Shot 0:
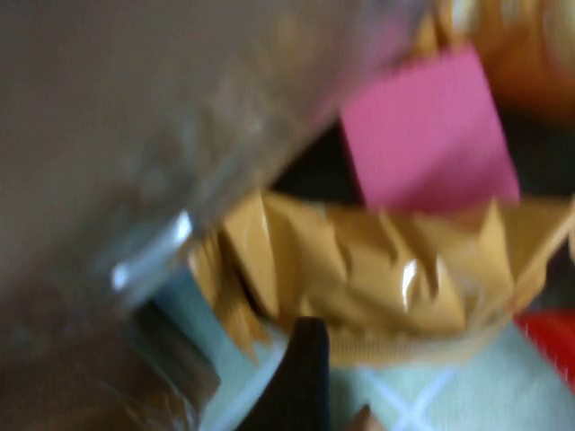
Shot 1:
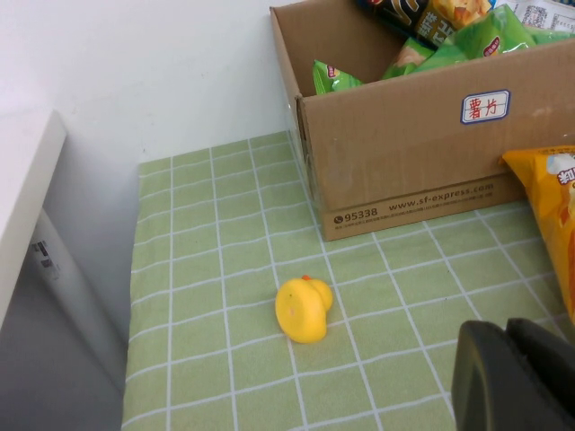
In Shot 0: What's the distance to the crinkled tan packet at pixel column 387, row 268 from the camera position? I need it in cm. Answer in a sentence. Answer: I'd say 13.0 centimetres.
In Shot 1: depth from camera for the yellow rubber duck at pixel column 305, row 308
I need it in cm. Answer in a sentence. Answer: The yellow rubber duck at pixel column 305, row 308 sits about 41.1 centimetres away.
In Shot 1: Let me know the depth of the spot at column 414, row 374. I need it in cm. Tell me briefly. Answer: Approximately 38.3 centimetres.
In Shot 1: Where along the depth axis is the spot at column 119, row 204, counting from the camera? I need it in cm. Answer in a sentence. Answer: That's 68.7 centimetres.
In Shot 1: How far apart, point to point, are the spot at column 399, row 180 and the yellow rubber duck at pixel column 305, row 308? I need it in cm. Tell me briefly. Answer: ~13.9 centimetres
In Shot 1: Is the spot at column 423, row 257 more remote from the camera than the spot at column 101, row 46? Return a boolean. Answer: False
